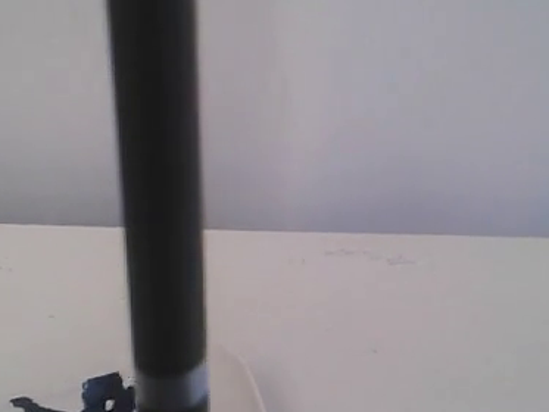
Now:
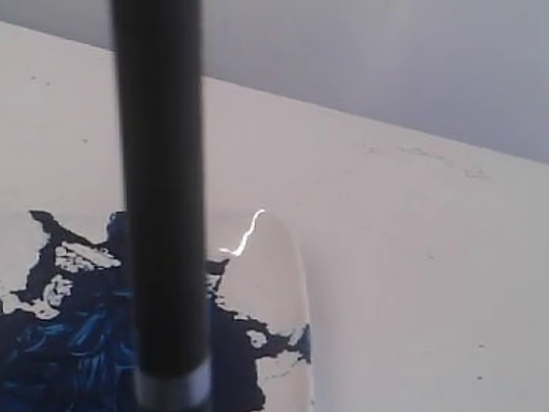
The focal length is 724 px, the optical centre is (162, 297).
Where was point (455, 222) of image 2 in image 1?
[387, 312]
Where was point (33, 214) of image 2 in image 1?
[14, 402]
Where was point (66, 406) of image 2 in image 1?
out of view
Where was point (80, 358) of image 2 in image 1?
out of view
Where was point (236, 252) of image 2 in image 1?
hidden
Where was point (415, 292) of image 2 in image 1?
[365, 388]
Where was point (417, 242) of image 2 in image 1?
[357, 339]
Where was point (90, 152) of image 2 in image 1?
[57, 327]
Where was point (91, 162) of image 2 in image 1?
[59, 337]
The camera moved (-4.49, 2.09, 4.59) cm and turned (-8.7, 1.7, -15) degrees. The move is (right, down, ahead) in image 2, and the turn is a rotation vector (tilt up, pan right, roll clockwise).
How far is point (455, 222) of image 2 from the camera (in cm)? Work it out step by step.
Match in image 1: (387, 312)
Lens distortion: small
Corrected for the turn = (387, 312) rotated by (8.7, -1.7, 15) degrees = (367, 258)
Shift in x = 367 - 455 = -88 px
Pixels from centre = 367 - 162 = 205 px
Depth = (focal length · move right - pixels from centre · move ahead) / shift = (724 · (-4.49) - 205 · 4.59) / (-88) = (-3250.76 - 940.95) / (-88) = -4191.71 / (-88) = 47.6 cm
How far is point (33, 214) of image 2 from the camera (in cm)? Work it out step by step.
Match in image 1: (14, 402)
Lens distortion: small
Corrected for the turn = (14, 402) rotated by (8.7, -1.7, 15) degrees = (-15, 248)
Shift in x = -15 - 33 = -48 px
Pixels from centre = -15 - 162 = -177 px
Depth = (focal length · move right - pixels from centre · move ahead) / shift = (724 · (-4.49) - (-177) · 4.59) / (-48) = (-3250.76 - (-812.43)) / (-48) = -2438.33 / (-48) = 50.8 cm
